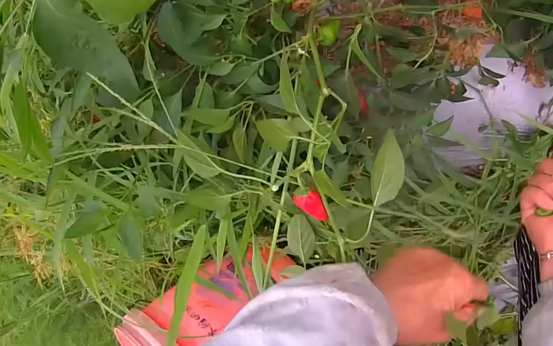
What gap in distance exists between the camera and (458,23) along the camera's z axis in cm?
43.4

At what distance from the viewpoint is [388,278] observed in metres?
0.255

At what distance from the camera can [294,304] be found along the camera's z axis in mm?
265

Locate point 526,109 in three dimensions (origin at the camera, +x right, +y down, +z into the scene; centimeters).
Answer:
(36.3, -10.4, 43.5)

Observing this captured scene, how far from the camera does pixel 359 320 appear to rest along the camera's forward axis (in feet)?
0.754

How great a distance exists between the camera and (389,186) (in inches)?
12.32

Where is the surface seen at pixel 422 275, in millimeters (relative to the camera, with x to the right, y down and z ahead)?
(107, 76, 245)

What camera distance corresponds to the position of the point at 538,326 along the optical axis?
8.89 inches

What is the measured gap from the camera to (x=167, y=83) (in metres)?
0.320

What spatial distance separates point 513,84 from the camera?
433 mm

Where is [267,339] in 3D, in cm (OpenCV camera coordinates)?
(-1.1, 11.3, 23.1)

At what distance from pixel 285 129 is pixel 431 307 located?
6.84 inches

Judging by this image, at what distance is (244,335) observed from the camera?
242 millimetres
